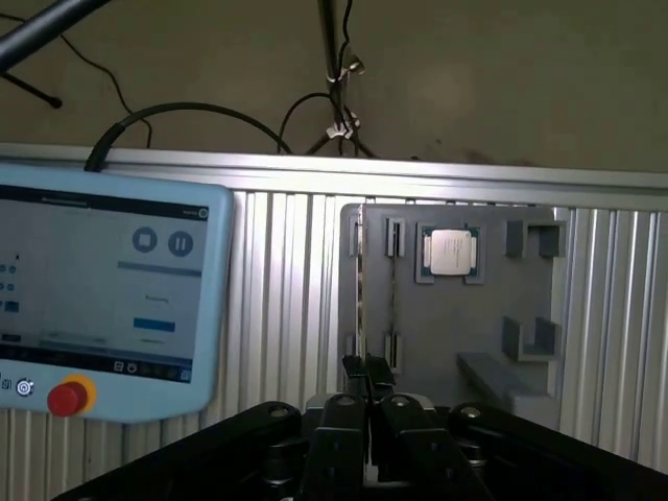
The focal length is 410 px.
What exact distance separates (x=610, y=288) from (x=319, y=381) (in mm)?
305

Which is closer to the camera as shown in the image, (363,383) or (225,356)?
(363,383)

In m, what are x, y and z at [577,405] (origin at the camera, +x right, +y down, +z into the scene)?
(0.246, 0.151, 0.409)

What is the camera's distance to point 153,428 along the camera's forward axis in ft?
1.382

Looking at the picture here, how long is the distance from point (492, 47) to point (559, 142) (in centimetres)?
35.3

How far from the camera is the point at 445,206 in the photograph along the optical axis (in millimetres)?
399

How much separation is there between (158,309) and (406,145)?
1.010 meters

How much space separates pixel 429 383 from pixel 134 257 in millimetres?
306

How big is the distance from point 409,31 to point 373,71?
165 millimetres

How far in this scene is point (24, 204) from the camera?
0.382 m

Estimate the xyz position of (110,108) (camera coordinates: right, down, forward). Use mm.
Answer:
(-675, -445, 1229)

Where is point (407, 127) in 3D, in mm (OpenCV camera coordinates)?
(223, -384, 1235)

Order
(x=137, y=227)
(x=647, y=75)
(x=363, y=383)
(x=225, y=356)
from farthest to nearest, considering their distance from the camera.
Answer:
(x=647, y=75)
(x=225, y=356)
(x=137, y=227)
(x=363, y=383)

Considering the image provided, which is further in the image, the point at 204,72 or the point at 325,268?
the point at 204,72

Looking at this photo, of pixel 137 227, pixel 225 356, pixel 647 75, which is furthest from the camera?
pixel 647 75

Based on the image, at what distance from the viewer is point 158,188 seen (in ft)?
1.229

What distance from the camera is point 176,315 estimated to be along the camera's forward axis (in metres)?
0.378

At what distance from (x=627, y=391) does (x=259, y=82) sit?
1.163 meters

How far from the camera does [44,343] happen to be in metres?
0.382

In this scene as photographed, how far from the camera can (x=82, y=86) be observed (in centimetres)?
123.0

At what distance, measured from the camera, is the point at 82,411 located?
376 millimetres

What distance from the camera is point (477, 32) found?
4.047ft

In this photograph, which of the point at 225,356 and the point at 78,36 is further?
the point at 78,36
